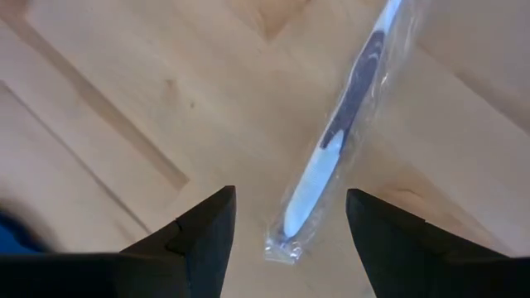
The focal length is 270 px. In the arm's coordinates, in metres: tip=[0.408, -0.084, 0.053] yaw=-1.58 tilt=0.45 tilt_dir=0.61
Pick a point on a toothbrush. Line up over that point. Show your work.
Toothbrush: at (323, 162)
Spot straight below the gripper: (303, 189)
Gap right in the picture ≈ 0.011 m
Gap up in the picture ≈ 0.014 m
Picture right, in the arm's axes = (cos(yaw), sin(yaw)) = (cos(-1.58), sin(-1.58)) = (-0.009, -1.000)
Picture up, in the arm's axes = (-sin(yaw), cos(yaw)) = (1.000, -0.009)
Move = gap right * picture right + gap up * picture up = 0.011 * (-0.009, -1.000) + 0.014 * (1.000, -0.009) = (0.014, -0.011) m
New position = tip + move = (0.408, -0.084) + (0.014, -0.011) = (0.422, -0.095) m
Distance to move = sqrt(0.014^2 + (-0.011)^2) = 0.018 m
Lined up already (within 0.02 m)? 0.018 < 0.02, so yes
